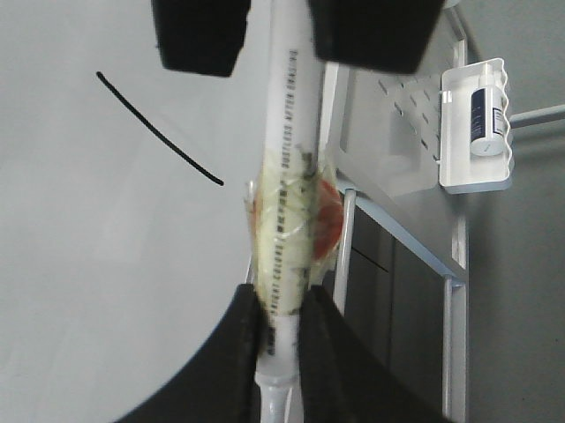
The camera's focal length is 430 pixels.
> Is the distance from the camera to the white wall-mounted holder seen at <471, 172> greater than the distance to point <346, 115>? Write 1 for yes and 0 for no.
1
> In terms of distance to the camera, which is greater: the small bottle seen at <484, 110> or point <360, 390>?
The small bottle seen at <484, 110>
> What's the straight distance from point <164, 404> over to the small bottle seen at <484, 110>?
About 58.9 cm
> What's nearer the camera in this picture, point <467, 91> or point <205, 404>?
Point <205, 404>
> Give me the range from the camera to point <164, 404>.
About 6.6 cm
